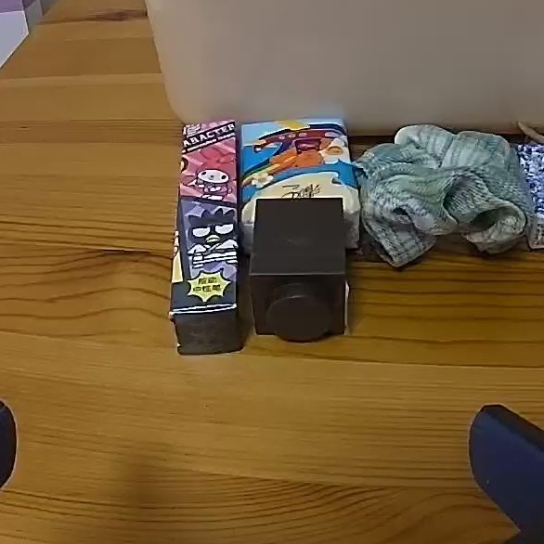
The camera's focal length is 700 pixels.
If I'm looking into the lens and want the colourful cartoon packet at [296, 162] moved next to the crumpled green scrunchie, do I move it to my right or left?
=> Left.
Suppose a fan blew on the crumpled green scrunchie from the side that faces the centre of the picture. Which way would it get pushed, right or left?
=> Right.
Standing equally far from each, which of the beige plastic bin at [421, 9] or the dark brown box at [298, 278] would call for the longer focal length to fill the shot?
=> The dark brown box.
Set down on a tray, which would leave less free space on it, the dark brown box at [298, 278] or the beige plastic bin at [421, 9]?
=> The beige plastic bin.
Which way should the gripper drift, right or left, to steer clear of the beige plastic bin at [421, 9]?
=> Left.
